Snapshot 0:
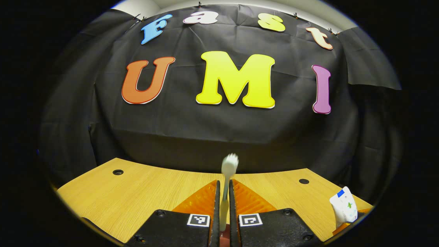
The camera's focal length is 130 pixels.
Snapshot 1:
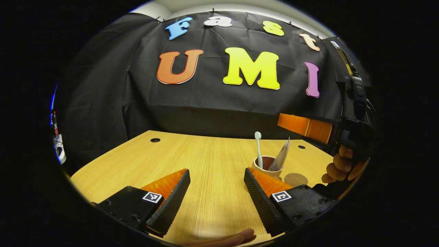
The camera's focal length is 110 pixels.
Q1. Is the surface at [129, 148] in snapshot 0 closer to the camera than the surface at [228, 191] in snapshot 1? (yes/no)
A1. no

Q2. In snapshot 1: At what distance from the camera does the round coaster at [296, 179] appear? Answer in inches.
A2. about 9.2 in

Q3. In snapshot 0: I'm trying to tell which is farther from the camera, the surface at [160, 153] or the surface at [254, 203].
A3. the surface at [160, 153]

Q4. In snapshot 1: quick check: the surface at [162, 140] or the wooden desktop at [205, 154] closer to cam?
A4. the wooden desktop at [205, 154]

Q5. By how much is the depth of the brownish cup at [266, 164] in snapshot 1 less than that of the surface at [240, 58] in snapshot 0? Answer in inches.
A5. 9.7 in

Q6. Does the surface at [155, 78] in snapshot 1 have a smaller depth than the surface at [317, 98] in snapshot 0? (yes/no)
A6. no

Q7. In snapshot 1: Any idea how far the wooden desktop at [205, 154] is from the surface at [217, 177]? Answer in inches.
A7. about 5.2 in

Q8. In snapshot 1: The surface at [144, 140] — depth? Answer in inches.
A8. about 17.0 in

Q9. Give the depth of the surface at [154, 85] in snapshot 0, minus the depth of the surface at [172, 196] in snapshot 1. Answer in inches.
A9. 16.3 in

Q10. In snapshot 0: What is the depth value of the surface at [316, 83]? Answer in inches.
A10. about 18.3 in

